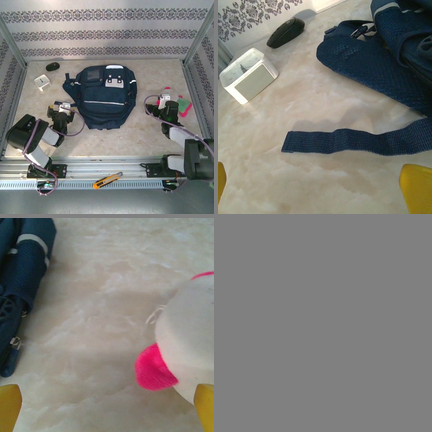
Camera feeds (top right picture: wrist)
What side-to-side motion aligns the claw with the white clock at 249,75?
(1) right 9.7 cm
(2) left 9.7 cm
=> 2
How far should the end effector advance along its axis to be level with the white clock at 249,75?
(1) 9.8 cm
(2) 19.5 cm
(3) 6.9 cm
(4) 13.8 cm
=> 2
